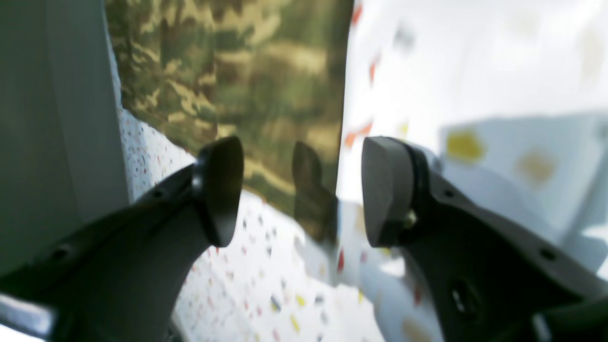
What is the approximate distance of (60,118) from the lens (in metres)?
0.538

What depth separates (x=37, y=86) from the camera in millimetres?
514

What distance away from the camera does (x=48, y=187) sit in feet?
1.879

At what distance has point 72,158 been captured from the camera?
0.566 metres

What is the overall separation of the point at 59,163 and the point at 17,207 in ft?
0.394

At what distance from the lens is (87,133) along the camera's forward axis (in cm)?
56.7

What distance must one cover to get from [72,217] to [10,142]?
0.204 m

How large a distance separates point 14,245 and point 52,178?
164 mm

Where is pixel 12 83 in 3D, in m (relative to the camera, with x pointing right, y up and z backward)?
(-0.583, 0.177, -0.492)

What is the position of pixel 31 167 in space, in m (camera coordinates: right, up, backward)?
(-0.597, 0.012, -0.543)

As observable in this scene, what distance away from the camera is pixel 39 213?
1.884 ft

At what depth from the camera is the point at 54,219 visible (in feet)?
1.961

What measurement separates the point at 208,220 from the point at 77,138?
2.233 feet

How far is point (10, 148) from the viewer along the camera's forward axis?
1.686 ft

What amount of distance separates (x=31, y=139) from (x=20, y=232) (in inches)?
8.30

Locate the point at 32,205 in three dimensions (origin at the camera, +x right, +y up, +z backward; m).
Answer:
(-0.613, -0.071, -0.560)

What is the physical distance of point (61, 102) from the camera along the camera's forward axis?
53.2cm
